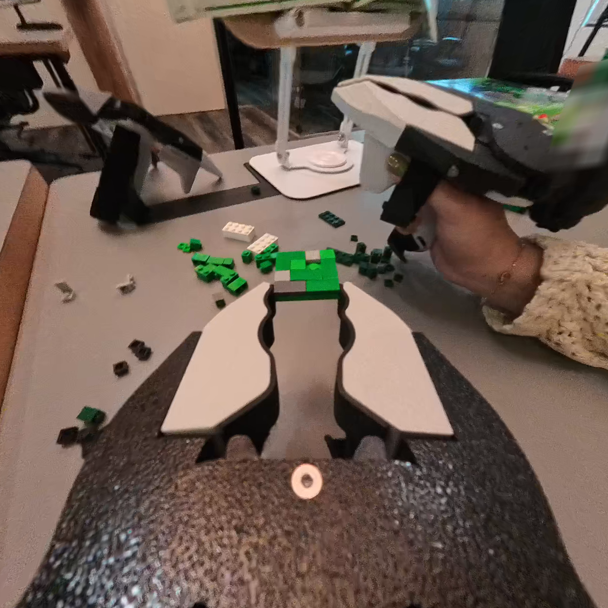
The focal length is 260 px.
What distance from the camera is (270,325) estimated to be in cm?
10.3

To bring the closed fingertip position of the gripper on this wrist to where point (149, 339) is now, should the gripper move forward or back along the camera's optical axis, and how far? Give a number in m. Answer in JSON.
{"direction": "forward", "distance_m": 0.056}

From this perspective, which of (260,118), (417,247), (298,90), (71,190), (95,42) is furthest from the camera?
(260,118)

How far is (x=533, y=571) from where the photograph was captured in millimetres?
40

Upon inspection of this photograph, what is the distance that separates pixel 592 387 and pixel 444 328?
4.01 inches

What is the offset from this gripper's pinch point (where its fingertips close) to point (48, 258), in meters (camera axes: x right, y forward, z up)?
(-0.261, 0.117, 0.038)

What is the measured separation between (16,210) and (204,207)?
184 mm

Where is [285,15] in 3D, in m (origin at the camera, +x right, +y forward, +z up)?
(-0.018, 0.243, 0.274)

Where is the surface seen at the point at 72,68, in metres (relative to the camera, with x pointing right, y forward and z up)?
(-2.112, 2.332, 2.152)

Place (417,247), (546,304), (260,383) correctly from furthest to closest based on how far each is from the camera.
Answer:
(417,247)
(546,304)
(260,383)

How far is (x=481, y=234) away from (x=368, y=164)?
0.300 feet

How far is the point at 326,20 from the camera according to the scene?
0.853ft

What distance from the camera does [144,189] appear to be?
360 millimetres

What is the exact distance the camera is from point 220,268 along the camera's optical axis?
243 millimetres

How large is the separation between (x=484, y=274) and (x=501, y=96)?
1.496 feet

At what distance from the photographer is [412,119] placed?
0.484ft

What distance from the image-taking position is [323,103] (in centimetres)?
273.4

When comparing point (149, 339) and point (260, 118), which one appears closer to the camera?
point (149, 339)

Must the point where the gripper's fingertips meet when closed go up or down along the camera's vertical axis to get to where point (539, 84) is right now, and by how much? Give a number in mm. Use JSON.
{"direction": "up", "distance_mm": 745}

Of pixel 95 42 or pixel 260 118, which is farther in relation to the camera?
pixel 260 118

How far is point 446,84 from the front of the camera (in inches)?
20.31

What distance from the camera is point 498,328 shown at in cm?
20.3

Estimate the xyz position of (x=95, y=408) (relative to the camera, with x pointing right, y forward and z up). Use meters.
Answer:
(-0.130, 0.159, -0.065)

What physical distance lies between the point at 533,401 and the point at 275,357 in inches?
7.13

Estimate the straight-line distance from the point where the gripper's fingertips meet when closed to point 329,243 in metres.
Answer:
0.158

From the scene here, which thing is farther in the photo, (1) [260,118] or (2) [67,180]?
(1) [260,118]

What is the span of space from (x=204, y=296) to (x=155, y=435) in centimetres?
18.4
